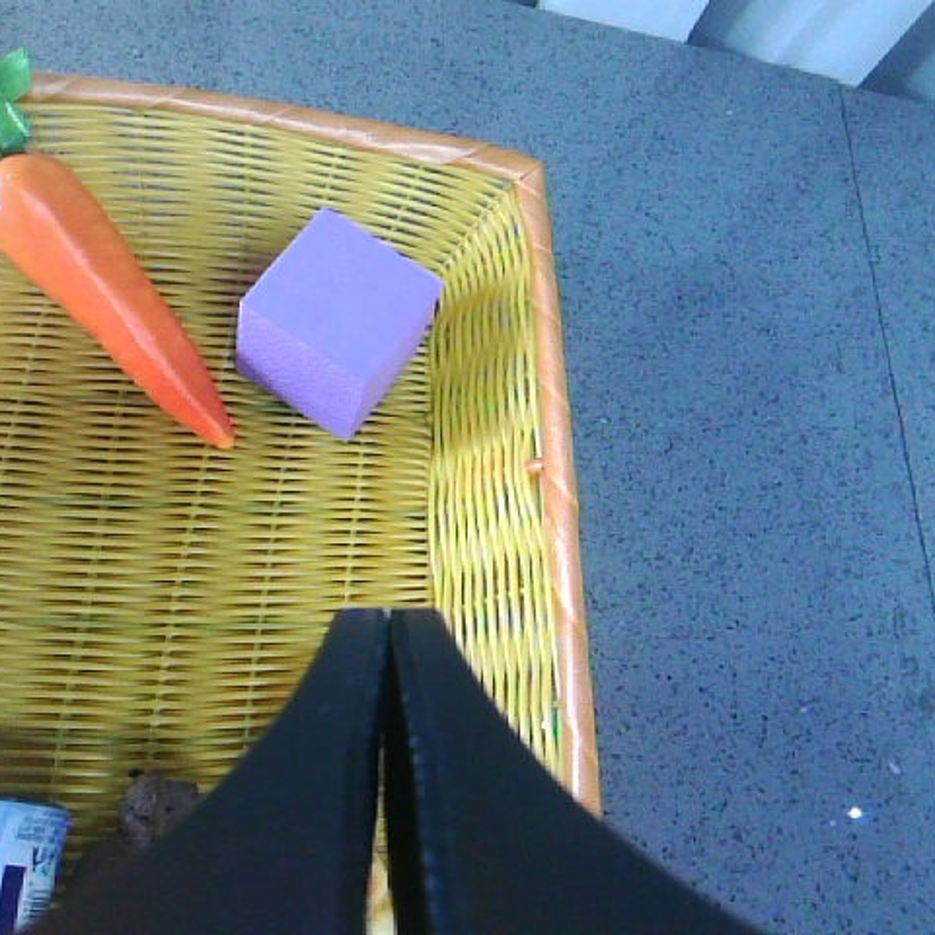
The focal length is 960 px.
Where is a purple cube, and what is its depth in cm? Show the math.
Position in the image: (336, 316)
Endpoints: (281, 397), (385, 241)
Size in the image = √((385 − 281)² + (397 − 241)²) = 187 px
Physical size ≈ 7.7 cm
Depth = focal length × physical size / size in the image = 960 × 7.7 / 187 = 39.5 cm
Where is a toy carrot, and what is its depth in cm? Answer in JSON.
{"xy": [36, 209], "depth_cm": 36.4}
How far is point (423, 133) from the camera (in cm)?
42.5
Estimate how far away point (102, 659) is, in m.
0.36
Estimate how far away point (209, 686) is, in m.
0.36
